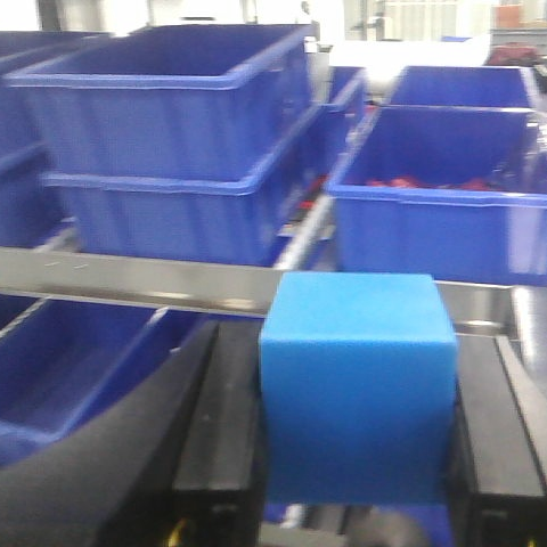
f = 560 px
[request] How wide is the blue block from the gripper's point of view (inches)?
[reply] ~1.3 in
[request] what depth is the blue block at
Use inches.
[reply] ~3.8 in
